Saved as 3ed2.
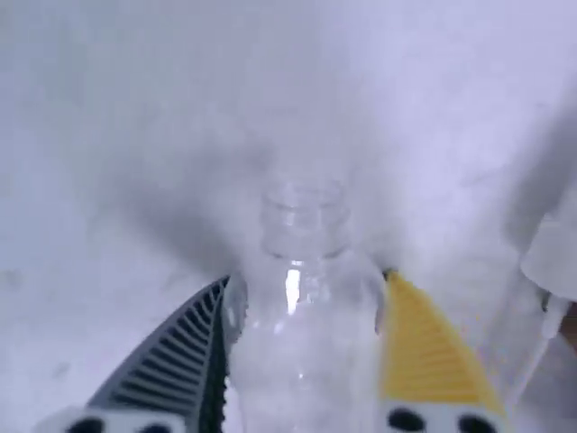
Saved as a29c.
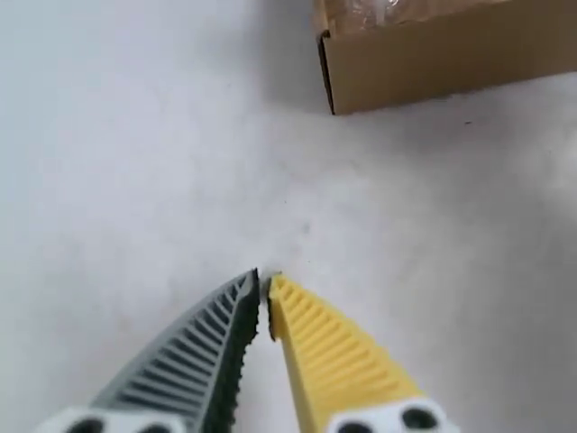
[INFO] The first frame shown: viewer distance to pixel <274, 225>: 0.116m
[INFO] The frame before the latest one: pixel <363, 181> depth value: 0.115m
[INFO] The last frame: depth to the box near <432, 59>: 0.170m
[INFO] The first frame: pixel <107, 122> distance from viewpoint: 0.107m
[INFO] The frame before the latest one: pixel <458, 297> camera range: 0.132m
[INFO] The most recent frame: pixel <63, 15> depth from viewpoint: 0.305m
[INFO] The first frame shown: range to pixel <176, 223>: 0.120m
